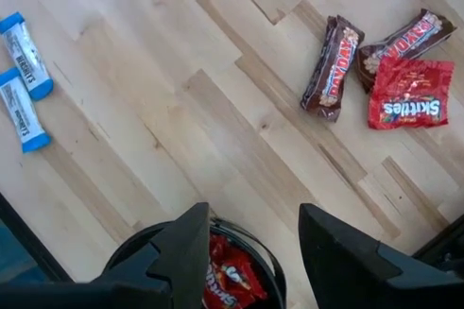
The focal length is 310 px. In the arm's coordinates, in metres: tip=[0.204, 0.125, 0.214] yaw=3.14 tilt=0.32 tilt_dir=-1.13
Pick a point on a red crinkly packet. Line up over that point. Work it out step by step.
Red crinkly packet: at (409, 94)
Where the gripper would land: (273, 171)
Gap right in the image ≈ 0.135 m
Gap up in the image ≈ 0.078 m
Image right, in the arm's axes = (cos(yaw), sin(yaw)) = (cos(3.14), sin(3.14)) = (-1.000, 0.002)
Image up, in the arm's axes = (-sin(yaw), cos(yaw)) = (-0.002, -1.000)
Move = gap right · image right + gap up · image up = 0.135 · (-1.000, 0.002) + 0.078 · (-0.002, -1.000) = (-0.135, -0.078) m
Goal = tip + move = (0.204, 0.125) + (-0.135, -0.078) = (0.069, 0.047) m
Distance to move = √((-0.135)² + (-0.078)²) = 0.156 m
Lined up before moving (within 0.02 m)? 0.156 ≥ 0.02, so no
